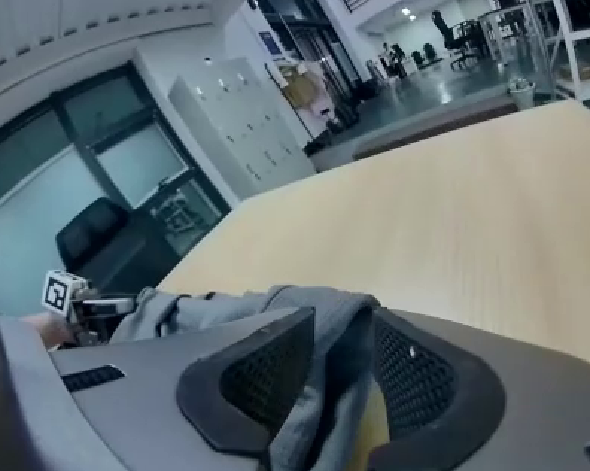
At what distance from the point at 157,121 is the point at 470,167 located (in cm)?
299.1

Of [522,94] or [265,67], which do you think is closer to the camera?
[522,94]

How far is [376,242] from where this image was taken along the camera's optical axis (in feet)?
0.851

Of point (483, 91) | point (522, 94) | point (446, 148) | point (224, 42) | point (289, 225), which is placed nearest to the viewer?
point (446, 148)

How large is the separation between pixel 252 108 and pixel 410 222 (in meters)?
2.442

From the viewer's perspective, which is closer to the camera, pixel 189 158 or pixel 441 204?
pixel 441 204

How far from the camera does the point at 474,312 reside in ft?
0.426

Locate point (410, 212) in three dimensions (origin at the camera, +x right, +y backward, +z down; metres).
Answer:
(0.144, -0.257, -0.027)

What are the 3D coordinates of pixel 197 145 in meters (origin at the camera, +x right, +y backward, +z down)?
(-1.088, -2.293, -0.941)

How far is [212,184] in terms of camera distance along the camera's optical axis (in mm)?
2625

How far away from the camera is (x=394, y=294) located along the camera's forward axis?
7.51 inches

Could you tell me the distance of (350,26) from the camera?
381.0 centimetres

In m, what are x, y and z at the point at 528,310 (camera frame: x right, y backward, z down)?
(0.151, -0.100, 0.058)

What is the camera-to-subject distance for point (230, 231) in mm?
677

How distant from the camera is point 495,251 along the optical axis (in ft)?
0.478

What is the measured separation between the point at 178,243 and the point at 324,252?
2.571 m

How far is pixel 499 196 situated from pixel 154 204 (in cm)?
274.4

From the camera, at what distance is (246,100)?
2148 millimetres

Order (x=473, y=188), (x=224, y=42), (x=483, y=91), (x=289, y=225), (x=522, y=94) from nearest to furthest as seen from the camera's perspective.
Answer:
(x=473, y=188) → (x=289, y=225) → (x=522, y=94) → (x=483, y=91) → (x=224, y=42)

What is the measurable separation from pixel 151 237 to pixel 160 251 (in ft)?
0.561

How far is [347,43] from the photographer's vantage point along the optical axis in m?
4.012

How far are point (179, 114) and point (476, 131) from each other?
260.6 centimetres
